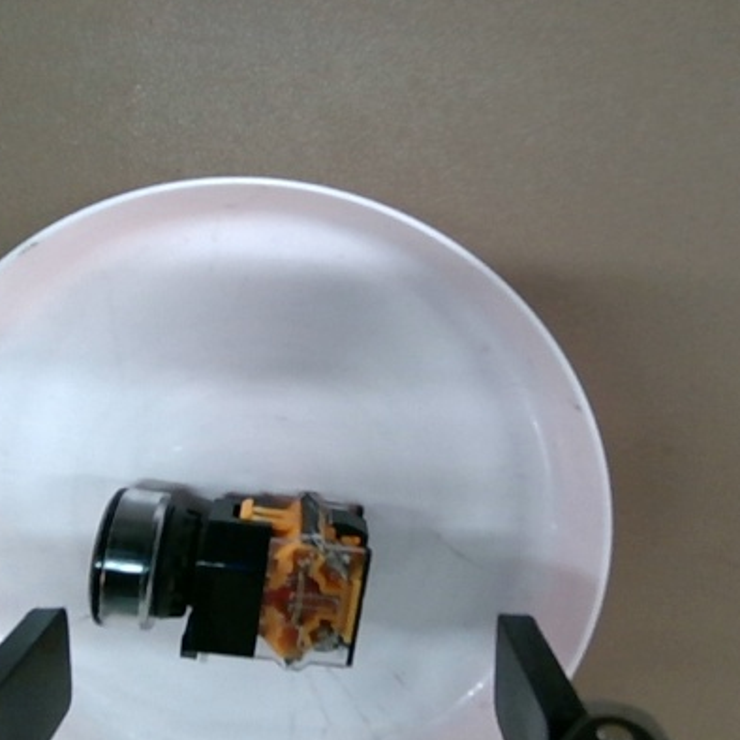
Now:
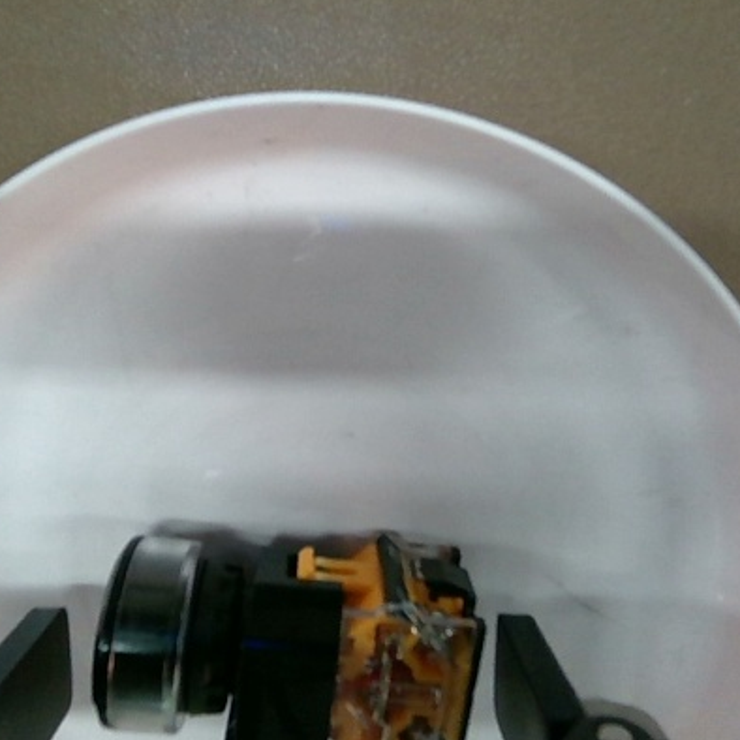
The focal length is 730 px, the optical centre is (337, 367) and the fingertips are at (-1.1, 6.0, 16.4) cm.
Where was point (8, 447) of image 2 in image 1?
[27, 421]
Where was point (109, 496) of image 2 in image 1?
[103, 460]
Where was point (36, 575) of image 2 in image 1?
[44, 517]
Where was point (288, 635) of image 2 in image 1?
[230, 558]
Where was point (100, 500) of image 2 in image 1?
[95, 462]
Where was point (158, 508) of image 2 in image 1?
[139, 468]
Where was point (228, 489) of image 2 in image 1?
[192, 455]
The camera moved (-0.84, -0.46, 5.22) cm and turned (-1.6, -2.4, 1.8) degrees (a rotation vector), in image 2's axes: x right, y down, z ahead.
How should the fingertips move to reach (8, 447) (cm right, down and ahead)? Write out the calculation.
Match in image 1: (27, 421)
Lens distortion: small
Without the rotation = (27, 421) rotated by (1.6, 2.4, -1.8) degrees = (64, 409)
Disparity in x = 64 - 8 = 56 px
Pixels from centre = 64 - 337 = -273 px
Depth = (focal length * move right - pixels from centre * move ahead) / disparity = (730 * (-0.84) - (-273) * 5.22) / 56 = (-613.2 - (-1425.06)) / 56 = 811.86 / 56 = 14.5 cm
Right of the camera = (x - centre x) * depth / focal length = (8 - 337) * 14.5 / 730 = -6.5 cm
Down from the camera = (y - centre y) * depth / focal length = (447 - 367) * 14.5 / 730 = 1.6 cm
Offset = (right, down, depth) - fingertips = (-6.5, 1.6, 14.5) - (-1.1, 6.0, 16.4) = (-5.4, -4.4, -1.9) cm
Between the fingers? no
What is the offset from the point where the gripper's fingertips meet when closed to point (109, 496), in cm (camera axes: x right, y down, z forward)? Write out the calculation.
Match in image 1: (103, 460)
Lens distortion: small
Without the rotation = (103, 460) rotated by (1.6, 2.4, -1.8) degrees = (140, 445)
Disparity in y = 445 - 496 = -51 px
Pixels from centre = 445 - 367 = 78 px
Depth = (focal length * move down - pixels from centre * move ahead) / disparity = (730 * (-0.46) - 78 * 5.22) / (-51) = (-335.8 - 407.16) / (-51) = -742.96 / (-51) = 14.6 cm
Right of the camera = (x - centre x) * depth / focal length = (109 - 337) * 14.6 / 730 = -4.6 cm
Down from the camera = (y - centre y) * depth / focal length = (496 - 367) * 14.6 / 730 = 2.6 cm
Offset = (right, down, depth) - fingertips = (-4.6, 2.6, 14.6) - (-1.1, 6.0, 16.4) = (-3.5, -3.4, -1.8) cm
Between the fingers? no
